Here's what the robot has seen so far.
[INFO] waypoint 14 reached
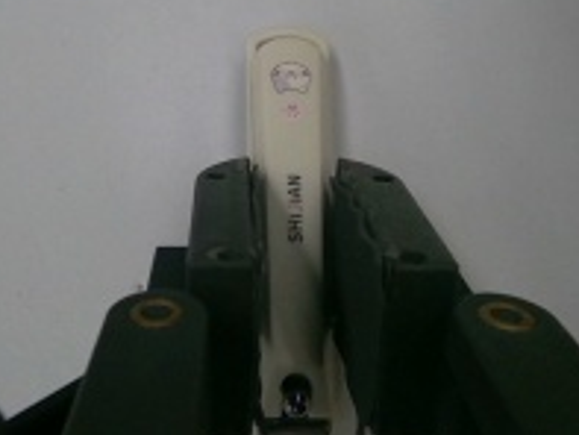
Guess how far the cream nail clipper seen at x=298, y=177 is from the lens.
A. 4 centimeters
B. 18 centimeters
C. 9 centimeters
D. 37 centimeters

C

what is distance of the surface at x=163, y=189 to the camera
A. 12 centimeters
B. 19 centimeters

A

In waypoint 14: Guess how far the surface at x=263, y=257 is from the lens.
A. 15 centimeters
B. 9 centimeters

B

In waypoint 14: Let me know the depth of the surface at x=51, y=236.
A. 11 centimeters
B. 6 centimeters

A

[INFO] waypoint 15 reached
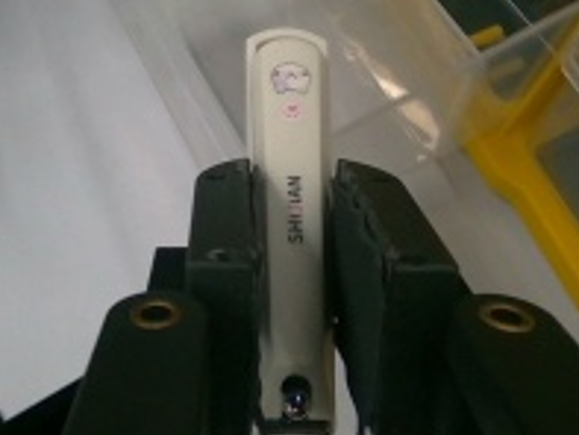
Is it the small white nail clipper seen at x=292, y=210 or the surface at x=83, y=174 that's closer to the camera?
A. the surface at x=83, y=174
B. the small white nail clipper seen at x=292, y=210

B

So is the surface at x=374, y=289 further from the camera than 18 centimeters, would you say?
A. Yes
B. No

B

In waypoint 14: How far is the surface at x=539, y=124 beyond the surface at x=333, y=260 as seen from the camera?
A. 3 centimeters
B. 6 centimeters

A

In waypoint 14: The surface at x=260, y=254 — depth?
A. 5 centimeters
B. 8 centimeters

B

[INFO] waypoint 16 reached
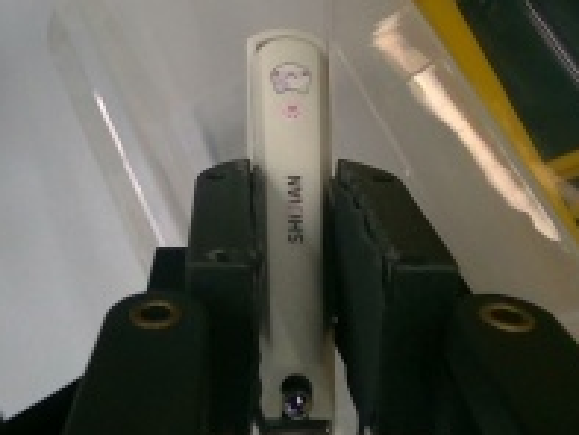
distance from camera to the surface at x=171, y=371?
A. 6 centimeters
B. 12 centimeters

A

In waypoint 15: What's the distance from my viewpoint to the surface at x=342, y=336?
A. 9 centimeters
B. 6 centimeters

A

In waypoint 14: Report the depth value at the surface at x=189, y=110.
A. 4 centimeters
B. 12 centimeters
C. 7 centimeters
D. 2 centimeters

B

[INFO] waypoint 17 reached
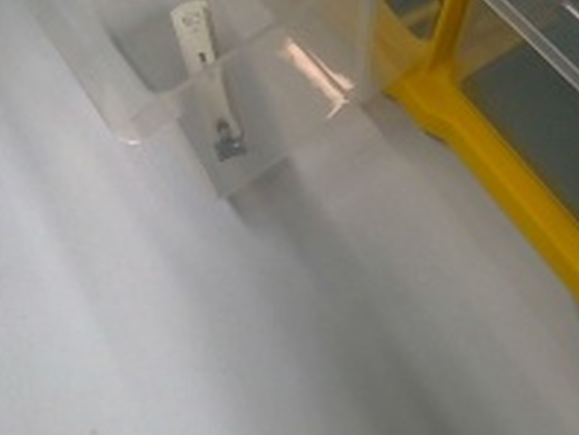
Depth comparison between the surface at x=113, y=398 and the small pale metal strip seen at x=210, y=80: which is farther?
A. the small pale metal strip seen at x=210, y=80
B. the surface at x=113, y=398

B

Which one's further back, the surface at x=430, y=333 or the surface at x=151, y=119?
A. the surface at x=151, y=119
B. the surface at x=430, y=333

B

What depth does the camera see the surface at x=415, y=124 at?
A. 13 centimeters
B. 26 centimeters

B

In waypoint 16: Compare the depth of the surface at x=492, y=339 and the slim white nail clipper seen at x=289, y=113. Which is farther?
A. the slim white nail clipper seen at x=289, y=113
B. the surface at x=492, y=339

A

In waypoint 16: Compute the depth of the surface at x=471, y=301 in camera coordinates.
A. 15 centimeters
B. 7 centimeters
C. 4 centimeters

B

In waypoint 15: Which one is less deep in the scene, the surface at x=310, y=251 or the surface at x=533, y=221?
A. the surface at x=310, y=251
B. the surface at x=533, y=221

A

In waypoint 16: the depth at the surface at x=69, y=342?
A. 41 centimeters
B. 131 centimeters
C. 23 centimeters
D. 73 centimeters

C

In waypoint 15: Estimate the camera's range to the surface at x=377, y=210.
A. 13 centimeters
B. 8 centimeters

B

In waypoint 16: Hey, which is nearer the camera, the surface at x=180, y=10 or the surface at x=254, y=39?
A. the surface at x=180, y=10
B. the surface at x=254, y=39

B

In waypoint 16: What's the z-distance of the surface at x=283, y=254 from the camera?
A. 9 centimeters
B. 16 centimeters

A

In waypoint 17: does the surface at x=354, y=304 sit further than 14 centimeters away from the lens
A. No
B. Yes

B

